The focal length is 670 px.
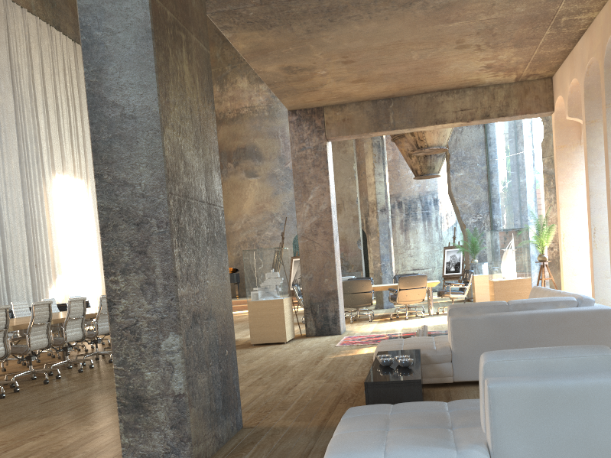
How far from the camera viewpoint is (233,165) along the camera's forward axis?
2580 centimetres

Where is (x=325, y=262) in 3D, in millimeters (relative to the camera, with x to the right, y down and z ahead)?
(339, 577, 11473)

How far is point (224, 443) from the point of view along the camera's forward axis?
4.40 metres

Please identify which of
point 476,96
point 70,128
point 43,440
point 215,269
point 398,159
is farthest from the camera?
point 398,159

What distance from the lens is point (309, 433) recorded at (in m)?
4.51

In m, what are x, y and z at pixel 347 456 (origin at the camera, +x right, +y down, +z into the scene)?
(0.18, 0.94, 2.70)

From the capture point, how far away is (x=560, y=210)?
10.9 m

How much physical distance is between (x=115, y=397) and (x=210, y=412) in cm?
291

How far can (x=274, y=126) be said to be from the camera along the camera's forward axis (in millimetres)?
25824

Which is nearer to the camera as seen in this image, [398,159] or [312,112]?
[312,112]

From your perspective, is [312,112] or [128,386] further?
[312,112]

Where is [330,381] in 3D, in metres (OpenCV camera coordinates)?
(0.26, 1.53, 6.66)

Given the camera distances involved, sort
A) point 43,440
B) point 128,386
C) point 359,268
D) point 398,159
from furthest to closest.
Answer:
point 398,159, point 359,268, point 43,440, point 128,386

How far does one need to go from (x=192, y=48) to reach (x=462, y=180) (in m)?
13.7

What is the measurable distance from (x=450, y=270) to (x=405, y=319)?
7.37m

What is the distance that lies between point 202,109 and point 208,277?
1.16 metres

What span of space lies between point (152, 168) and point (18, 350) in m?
5.35

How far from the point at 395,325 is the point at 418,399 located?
8173mm

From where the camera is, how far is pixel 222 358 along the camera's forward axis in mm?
4555

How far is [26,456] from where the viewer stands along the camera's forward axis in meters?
4.48

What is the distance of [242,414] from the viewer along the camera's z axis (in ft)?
17.5

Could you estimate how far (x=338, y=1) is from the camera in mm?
7239

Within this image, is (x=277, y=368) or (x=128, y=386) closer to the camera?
(x=128, y=386)
